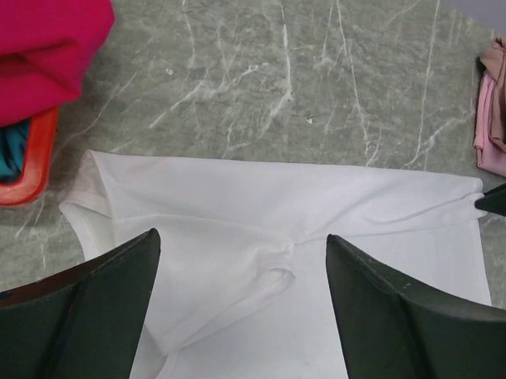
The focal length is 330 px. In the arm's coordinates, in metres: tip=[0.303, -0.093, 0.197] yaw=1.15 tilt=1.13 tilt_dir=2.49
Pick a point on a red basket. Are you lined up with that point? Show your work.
Red basket: pixel (22, 191)
Where the gripper would land, going straight down: (163, 252)
Gap right in the picture ≈ -0.106 m
Gap up in the picture ≈ 0.031 m
Picture right, in the arm's axes = (cos(yaw), sin(yaw)) = (cos(1.15), sin(1.15)) = (0.408, 0.913)
Picture up, in the arm's axes = (-sin(yaw), cos(yaw)) = (-0.913, 0.408)
Move = gap right × picture right + gap up × picture up = -0.106 × (0.408, 0.913) + 0.031 × (-0.913, 0.408) = (-0.072, -0.084) m
Goal = tip + move = (0.303, -0.093) + (-0.072, -0.084) = (0.231, -0.177) m
Length of the move = √((-0.072)² + (-0.084)²) = 0.111 m
Lined up (within 0.02 m)? 0.111 ≥ 0.02, so no
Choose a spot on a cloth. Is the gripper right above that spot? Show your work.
Cloth: pixel (243, 228)
Where the gripper would land, going straight down: (163, 252)
Gap right in the picture ≈ 0.082 m
Gap up in the picture ≈ 0.029 m
Picture right, in the arm's axes = (cos(yaw), sin(yaw)) = (cos(1.15), sin(1.15)) = (0.408, 0.913)
Picture up, in the arm's axes = (-sin(yaw), cos(yaw)) = (-0.913, 0.408)
Move = gap right × picture right + gap up × picture up = 0.082 × (0.408, 0.913) + 0.029 × (-0.913, 0.408) = (0.007, 0.087) m
Goal = tip + move = (0.303, -0.093) + (0.007, 0.087) = (0.310, -0.006) m
Length of the move = √(0.007² + 0.087²) = 0.087 m
Lined up (within 0.02 m)? 0.087 ≥ 0.02, so no
